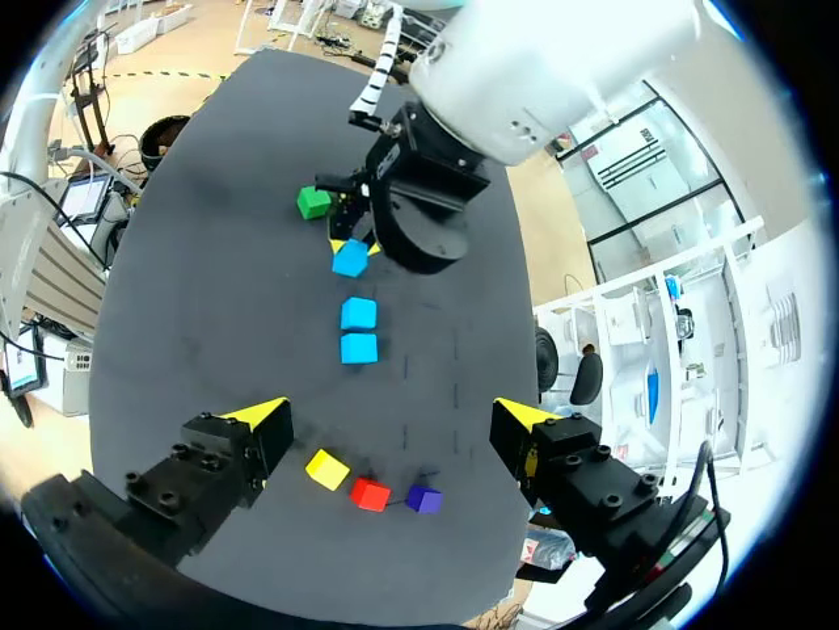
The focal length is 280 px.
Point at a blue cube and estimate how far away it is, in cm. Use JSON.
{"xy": [359, 348], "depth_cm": 28.8}
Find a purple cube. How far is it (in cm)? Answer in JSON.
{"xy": [424, 499], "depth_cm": 27.2}
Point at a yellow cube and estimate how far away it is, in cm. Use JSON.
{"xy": [324, 469], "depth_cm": 23.1}
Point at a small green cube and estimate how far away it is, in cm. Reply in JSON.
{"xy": [312, 202], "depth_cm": 30.2}
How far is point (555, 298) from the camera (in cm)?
207.1
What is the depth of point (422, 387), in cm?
34.8
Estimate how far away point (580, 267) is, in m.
2.592
